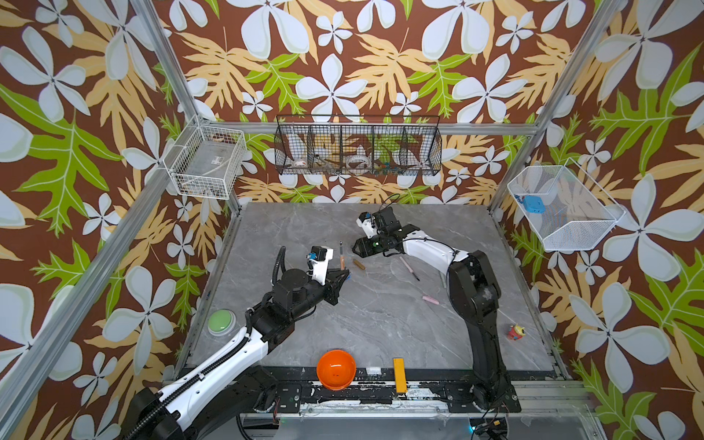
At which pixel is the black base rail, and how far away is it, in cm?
(304, 386), 78.2 cm
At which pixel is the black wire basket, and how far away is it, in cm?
(351, 144), 98.8 cm
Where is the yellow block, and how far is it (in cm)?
(399, 365), 80.3 cm
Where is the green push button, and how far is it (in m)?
(220, 320), 0.881 m
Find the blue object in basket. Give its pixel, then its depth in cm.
(532, 203), 87.4 cm
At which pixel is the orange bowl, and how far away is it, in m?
(336, 369), 0.784 m
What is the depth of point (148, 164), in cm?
73.1
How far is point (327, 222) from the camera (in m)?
1.184
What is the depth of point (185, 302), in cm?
89.9
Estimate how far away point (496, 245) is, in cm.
110.1
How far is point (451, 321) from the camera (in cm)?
89.7
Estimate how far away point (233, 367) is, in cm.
48.2
